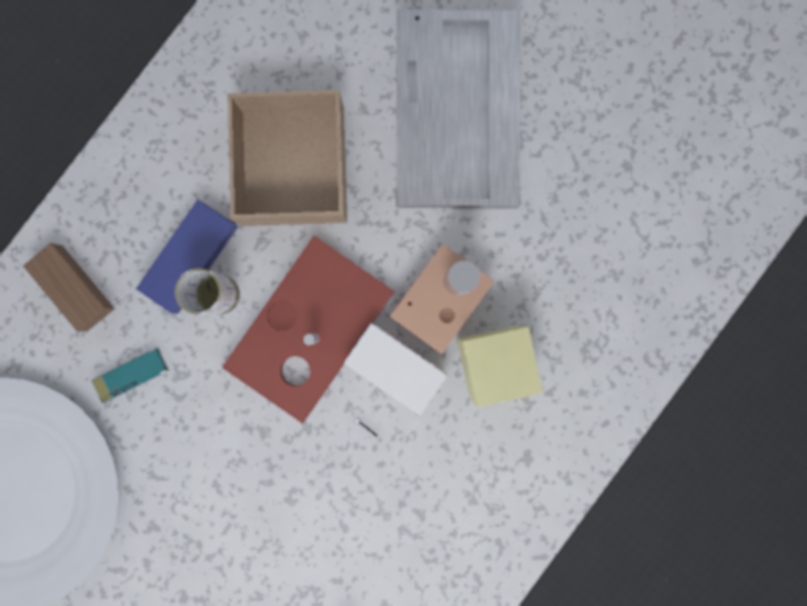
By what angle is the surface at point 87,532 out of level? 12 deg.
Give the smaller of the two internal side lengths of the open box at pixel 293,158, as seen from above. 10 cm.
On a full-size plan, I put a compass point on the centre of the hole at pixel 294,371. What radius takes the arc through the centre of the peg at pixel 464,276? 19 cm.
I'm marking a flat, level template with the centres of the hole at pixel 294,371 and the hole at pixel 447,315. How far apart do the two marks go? 16 cm.
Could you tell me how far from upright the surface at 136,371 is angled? 90 deg.
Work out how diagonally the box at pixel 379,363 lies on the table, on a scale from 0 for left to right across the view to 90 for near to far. 34 deg.
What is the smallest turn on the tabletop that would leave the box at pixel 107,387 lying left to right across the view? 27 deg.
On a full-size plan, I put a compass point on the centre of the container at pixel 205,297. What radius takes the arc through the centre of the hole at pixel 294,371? 11 cm.
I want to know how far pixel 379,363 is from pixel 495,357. 11 cm.
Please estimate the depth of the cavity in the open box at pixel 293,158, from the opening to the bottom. 4 cm.
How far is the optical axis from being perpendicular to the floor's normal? 89 deg.
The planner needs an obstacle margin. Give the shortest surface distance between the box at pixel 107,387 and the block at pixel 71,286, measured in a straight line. 5 cm.
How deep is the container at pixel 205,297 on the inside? 6 cm.
